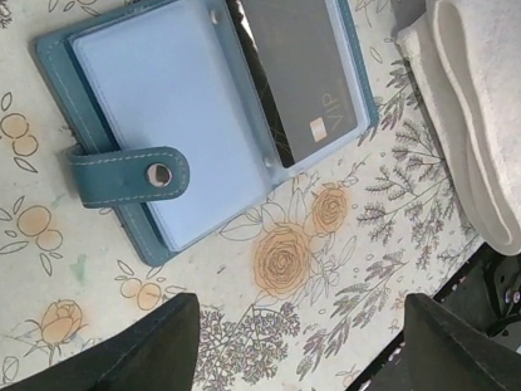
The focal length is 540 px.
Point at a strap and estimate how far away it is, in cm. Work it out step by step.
Position in the image: (126, 176)
Endpoints: (73, 177), (188, 178)
Apparent span = √((188 − 73)² + (178 − 177)²) = 115 px
Actual span ≈ 4.4 cm
Depth = focal length × actual span / apparent span = 540 × 4.4 / 115 = 20.7 cm
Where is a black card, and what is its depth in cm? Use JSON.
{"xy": [276, 9], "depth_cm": 25.1}
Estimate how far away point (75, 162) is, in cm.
20.6
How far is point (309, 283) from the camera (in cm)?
31.2
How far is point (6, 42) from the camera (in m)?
0.19
